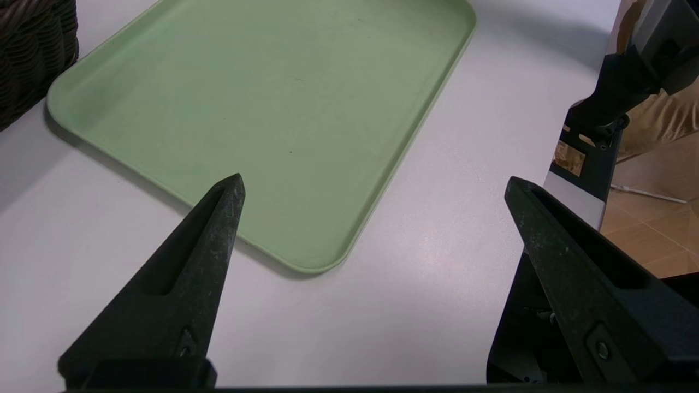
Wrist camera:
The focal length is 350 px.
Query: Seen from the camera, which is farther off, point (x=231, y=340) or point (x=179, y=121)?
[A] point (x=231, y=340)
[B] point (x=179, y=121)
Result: [B] point (x=179, y=121)
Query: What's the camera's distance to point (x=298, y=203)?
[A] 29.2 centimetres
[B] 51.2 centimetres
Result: [A] 29.2 centimetres
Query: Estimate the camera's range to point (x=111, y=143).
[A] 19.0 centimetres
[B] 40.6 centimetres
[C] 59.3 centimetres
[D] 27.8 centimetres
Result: [D] 27.8 centimetres
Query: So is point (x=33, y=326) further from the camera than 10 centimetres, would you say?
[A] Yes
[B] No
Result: [A] Yes
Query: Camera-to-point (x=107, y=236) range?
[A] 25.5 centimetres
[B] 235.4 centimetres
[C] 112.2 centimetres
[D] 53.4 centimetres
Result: [A] 25.5 centimetres
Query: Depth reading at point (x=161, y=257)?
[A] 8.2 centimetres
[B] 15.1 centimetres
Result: [A] 8.2 centimetres
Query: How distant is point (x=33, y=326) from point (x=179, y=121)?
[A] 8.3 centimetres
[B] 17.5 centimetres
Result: [B] 17.5 centimetres
